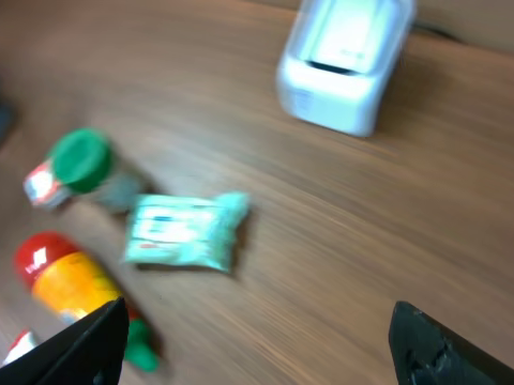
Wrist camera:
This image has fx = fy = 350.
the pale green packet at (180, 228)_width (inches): 2.6
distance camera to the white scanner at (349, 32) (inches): 12.9
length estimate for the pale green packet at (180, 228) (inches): 4.5
